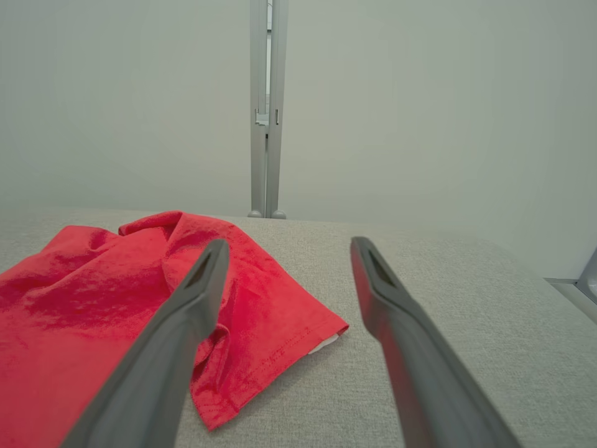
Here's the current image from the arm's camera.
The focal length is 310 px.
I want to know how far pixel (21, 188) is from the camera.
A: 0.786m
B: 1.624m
A
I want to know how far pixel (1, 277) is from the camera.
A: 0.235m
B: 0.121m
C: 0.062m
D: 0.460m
A
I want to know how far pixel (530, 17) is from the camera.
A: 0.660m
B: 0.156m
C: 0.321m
A
